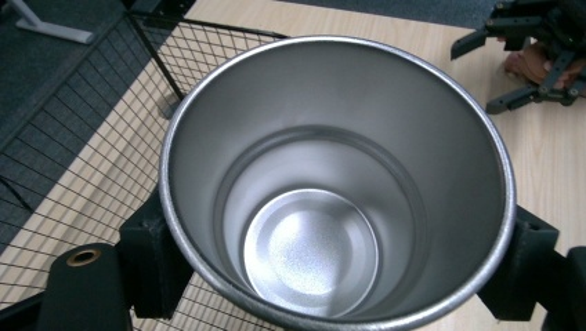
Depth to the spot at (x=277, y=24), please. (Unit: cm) 48 centimetres, roughly.
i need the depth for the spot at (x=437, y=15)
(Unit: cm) 140 centimetres or so.
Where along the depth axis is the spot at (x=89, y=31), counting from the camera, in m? 1.54 metres.
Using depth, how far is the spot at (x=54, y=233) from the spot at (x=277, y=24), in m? The distance is about 0.42 metres.
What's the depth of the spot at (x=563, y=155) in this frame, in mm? 330 millimetres, roughly.
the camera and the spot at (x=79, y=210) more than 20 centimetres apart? yes
